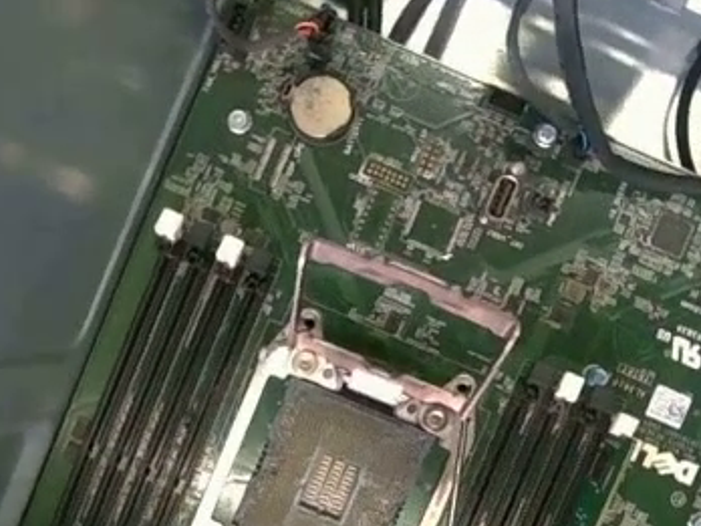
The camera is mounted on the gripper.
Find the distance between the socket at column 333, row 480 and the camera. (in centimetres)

26.3 centimetres.

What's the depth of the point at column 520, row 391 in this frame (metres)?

0.257 metres.

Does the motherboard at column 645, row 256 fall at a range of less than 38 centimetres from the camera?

Yes.

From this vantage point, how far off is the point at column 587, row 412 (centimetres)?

24.7 centimetres.

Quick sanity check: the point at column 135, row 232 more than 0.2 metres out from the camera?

Yes.

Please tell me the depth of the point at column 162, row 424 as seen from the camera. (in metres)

0.268 metres.

